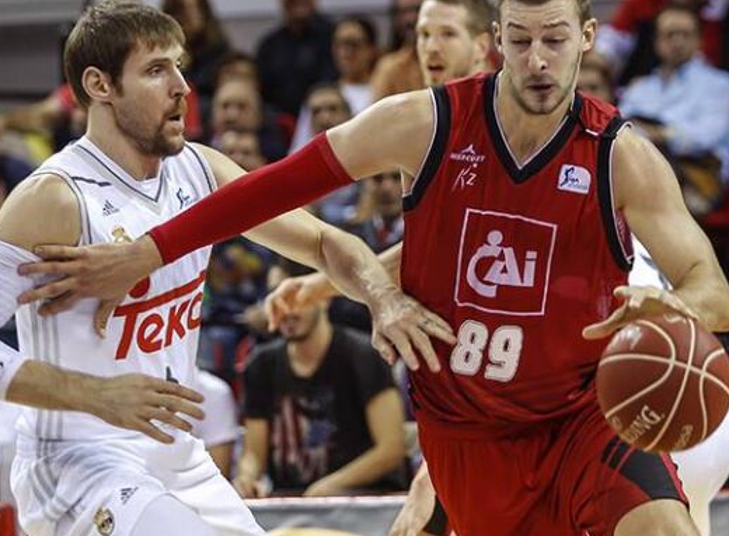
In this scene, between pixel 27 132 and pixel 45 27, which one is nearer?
pixel 27 132

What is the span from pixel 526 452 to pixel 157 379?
1109 millimetres

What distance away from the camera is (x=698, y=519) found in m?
11.7

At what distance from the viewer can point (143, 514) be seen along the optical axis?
9902 mm

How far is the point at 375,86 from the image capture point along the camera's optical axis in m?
20.0

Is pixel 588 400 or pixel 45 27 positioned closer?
pixel 588 400

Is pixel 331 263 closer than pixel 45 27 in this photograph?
Yes

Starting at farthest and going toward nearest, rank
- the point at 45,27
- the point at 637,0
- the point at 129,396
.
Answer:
the point at 45,27, the point at 637,0, the point at 129,396

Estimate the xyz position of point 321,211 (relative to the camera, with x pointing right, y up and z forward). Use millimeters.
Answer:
(-224, 298, 19577)

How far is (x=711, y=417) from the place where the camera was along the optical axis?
9230 millimetres

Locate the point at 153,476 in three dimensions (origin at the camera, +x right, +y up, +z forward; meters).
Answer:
(-0.59, -0.58, 10.38)

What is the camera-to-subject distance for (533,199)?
33.3 ft

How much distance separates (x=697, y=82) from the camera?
67.4 ft

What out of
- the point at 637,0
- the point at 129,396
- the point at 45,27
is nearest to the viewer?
the point at 129,396

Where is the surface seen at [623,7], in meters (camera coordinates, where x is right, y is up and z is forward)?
(1.52, 1.53, 21.96)

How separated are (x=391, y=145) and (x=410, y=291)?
1.51 feet

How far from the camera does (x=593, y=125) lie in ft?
33.6

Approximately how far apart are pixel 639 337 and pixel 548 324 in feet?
3.78

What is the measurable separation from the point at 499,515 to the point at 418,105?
118 centimetres

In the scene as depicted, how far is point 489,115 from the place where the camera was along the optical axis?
34.0ft

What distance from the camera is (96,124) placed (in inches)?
424

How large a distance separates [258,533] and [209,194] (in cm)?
99

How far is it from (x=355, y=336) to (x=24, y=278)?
634 cm
